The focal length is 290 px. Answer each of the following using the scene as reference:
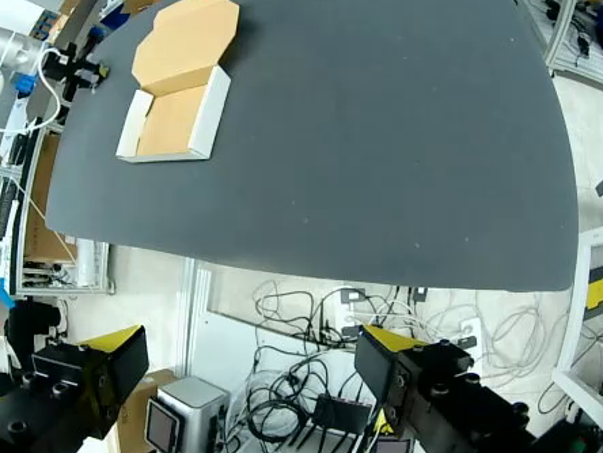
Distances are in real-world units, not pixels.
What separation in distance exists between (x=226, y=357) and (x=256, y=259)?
0.918 m

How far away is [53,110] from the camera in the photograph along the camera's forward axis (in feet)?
4.347

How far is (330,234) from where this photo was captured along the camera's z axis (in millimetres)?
312

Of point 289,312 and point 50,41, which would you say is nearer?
point 289,312

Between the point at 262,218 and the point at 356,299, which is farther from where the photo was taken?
the point at 356,299

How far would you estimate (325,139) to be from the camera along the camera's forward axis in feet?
1.078

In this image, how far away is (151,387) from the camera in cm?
102.2

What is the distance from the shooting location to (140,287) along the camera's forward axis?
1411 millimetres

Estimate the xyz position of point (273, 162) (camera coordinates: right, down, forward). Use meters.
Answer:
(-0.033, -0.079, 0.349)

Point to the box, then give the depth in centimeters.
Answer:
(173, 108), 43.8 centimeters

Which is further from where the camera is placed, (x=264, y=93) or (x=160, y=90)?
(x=160, y=90)

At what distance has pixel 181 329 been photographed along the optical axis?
1238 mm

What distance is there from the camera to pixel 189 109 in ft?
1.383

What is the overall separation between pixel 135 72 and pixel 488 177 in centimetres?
60.8

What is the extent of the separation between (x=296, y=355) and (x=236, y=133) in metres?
0.840

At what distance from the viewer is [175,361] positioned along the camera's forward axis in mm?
1224

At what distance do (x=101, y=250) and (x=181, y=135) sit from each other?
146.3 cm

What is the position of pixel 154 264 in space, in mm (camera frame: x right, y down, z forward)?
(-788, 206, 1389)
